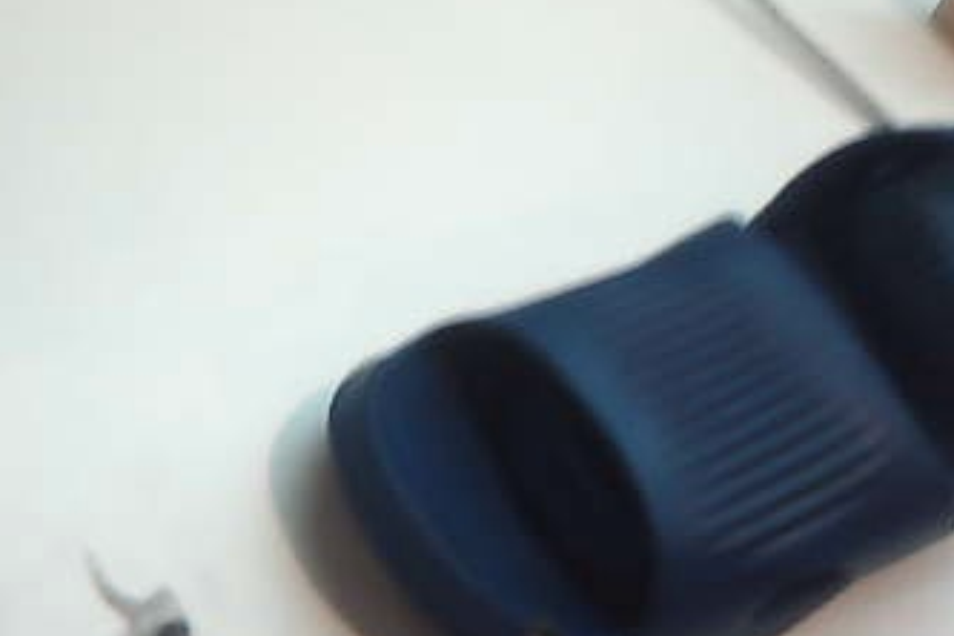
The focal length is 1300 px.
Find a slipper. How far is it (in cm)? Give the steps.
Position in the image: (643, 462)
Edges: (696, 232), (852, 580)
Span in pixels = sqrt((852 - 696)^2 + (580 - 232)^2) = 381 px
Physical span: about 10.5 cm
Distance = focal length * physical span / span in pixels = 1300 * 10.5 / 381 = 35.8 cm
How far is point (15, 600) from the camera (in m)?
0.294
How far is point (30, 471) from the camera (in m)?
0.318
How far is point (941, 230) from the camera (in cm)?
41.1
